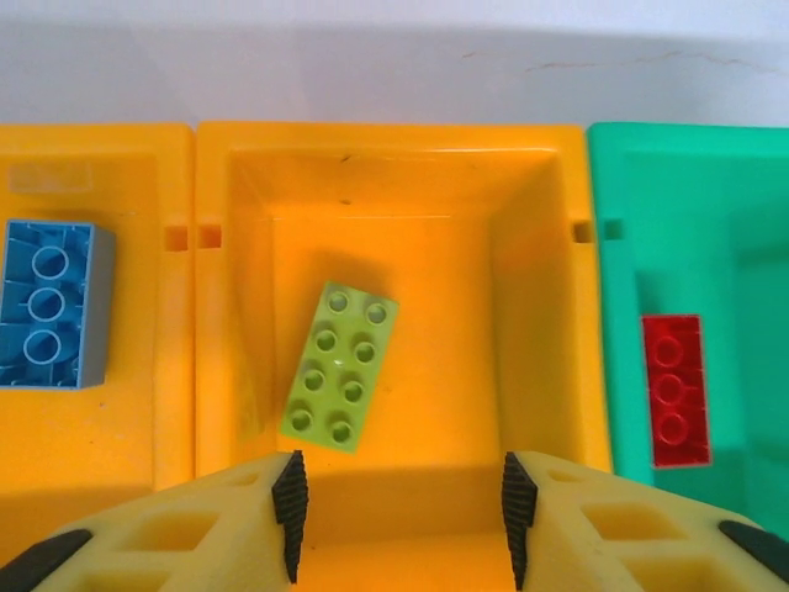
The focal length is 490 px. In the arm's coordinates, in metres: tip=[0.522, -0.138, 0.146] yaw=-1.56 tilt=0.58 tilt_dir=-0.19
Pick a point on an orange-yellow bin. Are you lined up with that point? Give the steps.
Orange-yellow bin: pixel (464, 225)
Where the gripper would land: (371, 414)
Offset right in the image ≈ 0.044 m
Offset up in the image ≈ 0.081 m
Image right, in the arm's axes = (cos(yaw), sin(yaw)) = (cos(-1.56), sin(-1.56)) = (0.011, -1.000)
Image up, in the arm's axes = (-sin(yaw), cos(yaw)) = (1.000, 0.011)
Move = offset right × image right + offset up × image up = 0.044 × (0.011, -1.000) + 0.081 × (1.000, 0.011) = (0.081, -0.043) m
Target = tip + move = (0.522, -0.138) + (0.081, -0.043) = (0.603, -0.181) m
Length of the move = √(0.081² + (-0.043)²) = 0.092 m
Lined up (within 0.02 m)? 0.092 ≥ 0.02, so no
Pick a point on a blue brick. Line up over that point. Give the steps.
Blue brick: pixel (56, 301)
Where the gripper would land: (371, 414)
Offset right in the image ≈ -0.121 m
Offset up in the image ≈ 0.045 m
Image right, in the arm's axes = (cos(yaw), sin(yaw)) = (cos(-1.56), sin(-1.56)) = (0.011, -1.000)
Image up, in the arm's axes = (-sin(yaw), cos(yaw)) = (1.000, 0.011)
Move = offset right × image right + offset up × image up = -0.121 × (0.011, -1.000) + 0.045 × (1.000, 0.011) = (0.044, 0.121) m
Target = tip + move = (0.522, -0.138) + (0.044, 0.121) = (0.566, -0.017) m
Length of the move = √(0.044² + 0.121²) = 0.129 m
Lined up before the move (within 0.02 m)? 0.129 ≥ 0.02, so no
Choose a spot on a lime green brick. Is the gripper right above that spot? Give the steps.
Lime green brick: pixel (333, 387)
Where the gripper would land: (371, 414)
Offset right in the image ≈ -0.015 m
Offset up in the image ≈ 0.011 m
Image right, in the arm's axes = (cos(yaw), sin(yaw)) = (cos(-1.56), sin(-1.56)) = (0.011, -1.000)
Image up, in the arm's axes = (-sin(yaw), cos(yaw)) = (1.000, 0.011)
Move = offset right × image right + offset up × image up = -0.015 × (0.011, -1.000) + 0.011 × (1.000, 0.011) = (0.011, 0.015) m
Target = tip + move = (0.522, -0.138) + (0.011, 0.015) = (0.533, -0.123) m
Length of the move = √(0.011² + 0.015²) = 0.019 m
Lined up (within 0.02 m)? 0.019 < 0.02, so yes
